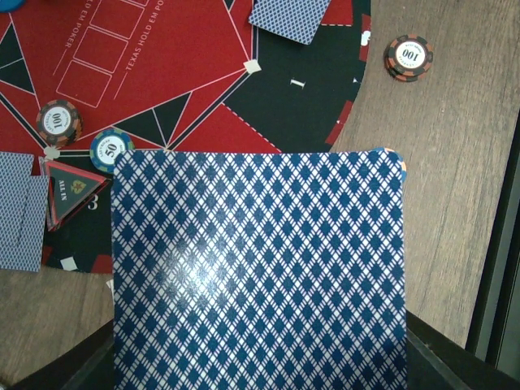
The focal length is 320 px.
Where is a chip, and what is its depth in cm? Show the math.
Position in the image: (110, 142)
Endpoints: (94, 165), (123, 132)
Apparent size = √((123 − 94)² + (165 − 132)²) = 44 px
True size ≈ 4.0 cm
Depth = focal length × true size ÷ apparent size = 320 × 4.0 ÷ 44 = 29.1 cm
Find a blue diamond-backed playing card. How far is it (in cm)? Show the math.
Position in the image: (258, 264)
Endpoints: (114, 270), (403, 269)
Apparent size = √((403 − 114)² + (270 − 269)²) = 289 px
True size ≈ 6.0 cm
Depth = focal length × true size ÷ apparent size = 320 × 6.0 ÷ 289 = 6.6 cm
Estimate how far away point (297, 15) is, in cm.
29.2
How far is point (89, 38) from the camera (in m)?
0.309
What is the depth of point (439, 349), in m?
0.061
